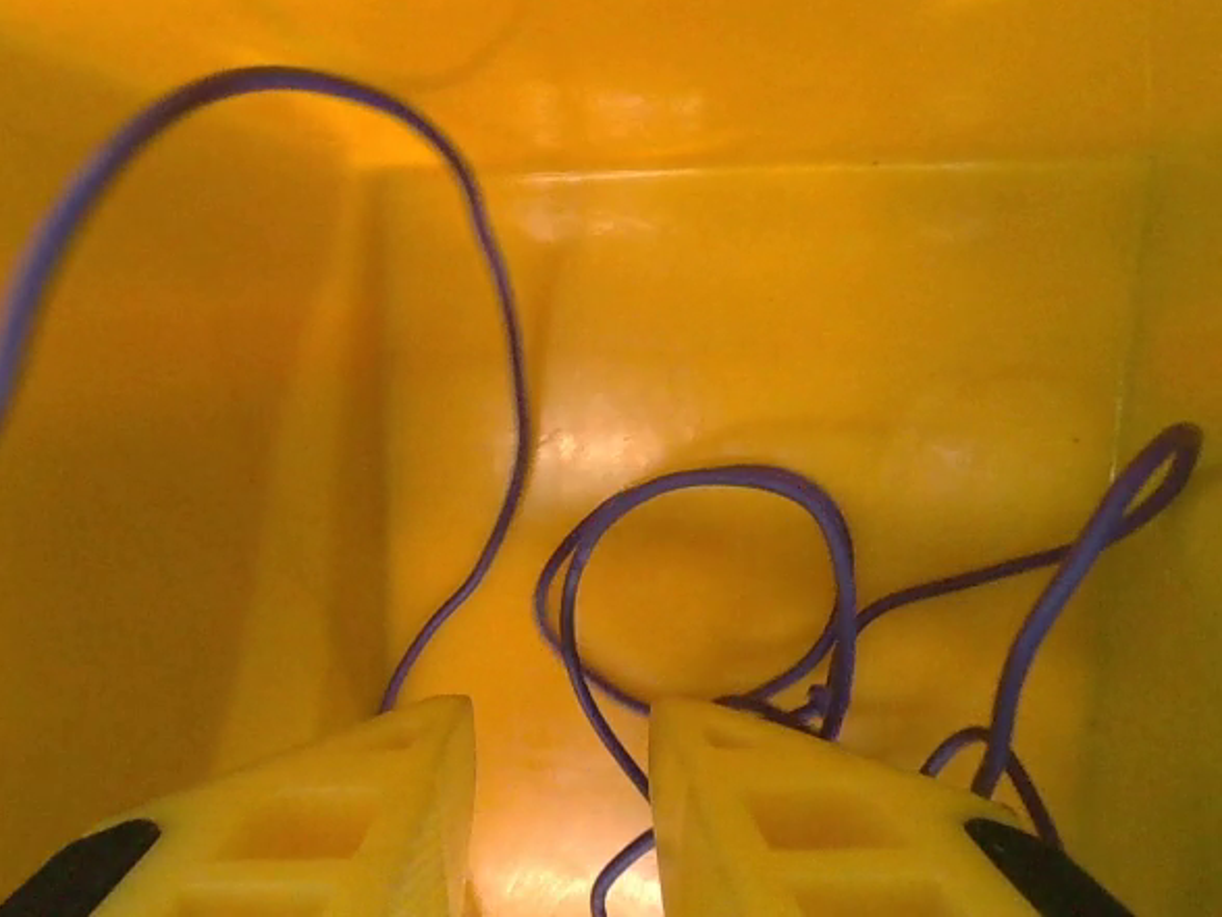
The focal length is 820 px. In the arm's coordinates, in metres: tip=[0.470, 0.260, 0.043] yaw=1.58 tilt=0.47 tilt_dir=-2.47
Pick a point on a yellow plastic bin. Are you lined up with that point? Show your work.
Yellow plastic bin: at (855, 198)
Spot straight below the gripper: (614, 657)
Offset right in the image ≈ 0.031 m
Offset up in the image ≈ 0.063 m
Image right, in the arm's axes = (cos(yaw), sin(yaw)) = (cos(1.58), sin(1.58)) = (-0.009, 1.000)
Image up, in the arm's axes = (-sin(yaw), cos(yaw)) = (-1.000, -0.009)
Move = offset right × image right + offset up × image up = 0.031 × (-0.009, 1.000) + 0.063 × (-1.000, -0.009) = (-0.063, 0.030) m
New position = tip + move = (0.470, 0.260) + (-0.063, 0.030) = (0.407, 0.290) m
Length of the move = √((-0.063)² + 0.030²) = 0.070 m
Lined up (within 0.02 m)? 0.070 ≥ 0.02, so no
